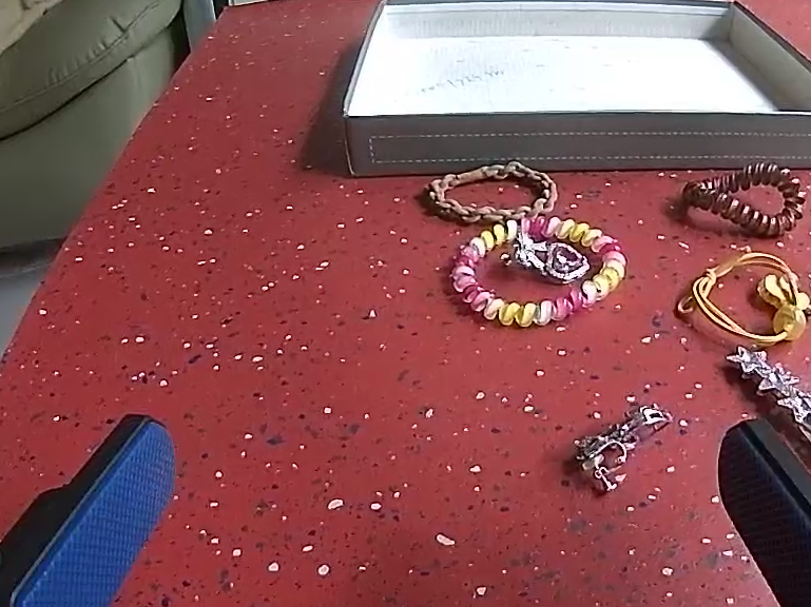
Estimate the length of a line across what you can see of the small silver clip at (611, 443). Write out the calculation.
Physical size ~ 2.9 cm
Opposite edges: (584, 478), (643, 405)
Size in the image = sqrt((643 - 584)**2 + (478 - 405)**2) = 94 px
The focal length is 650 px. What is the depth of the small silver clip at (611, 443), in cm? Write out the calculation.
Distance = focal length * physical size / size in the image = 650 * 2.9 / 94 = 20.1 cm
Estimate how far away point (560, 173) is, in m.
0.335
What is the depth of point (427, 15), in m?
0.491
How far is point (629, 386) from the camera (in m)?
0.221
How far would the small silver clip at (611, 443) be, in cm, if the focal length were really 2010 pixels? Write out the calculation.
Distance = focal length * physical size / size in the image = 2010 * 2.9 / 94 = 62.0 cm
